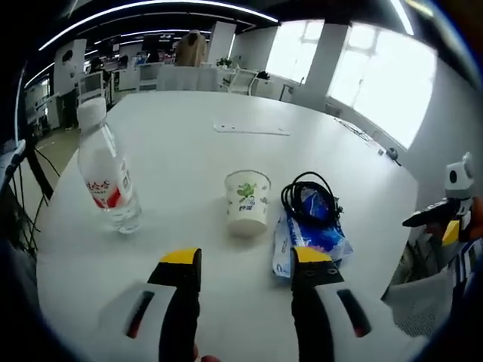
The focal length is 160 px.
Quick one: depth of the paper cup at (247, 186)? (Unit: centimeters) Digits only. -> 22
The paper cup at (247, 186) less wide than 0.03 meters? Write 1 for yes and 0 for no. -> 0
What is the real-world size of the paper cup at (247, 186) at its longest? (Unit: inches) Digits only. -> 4
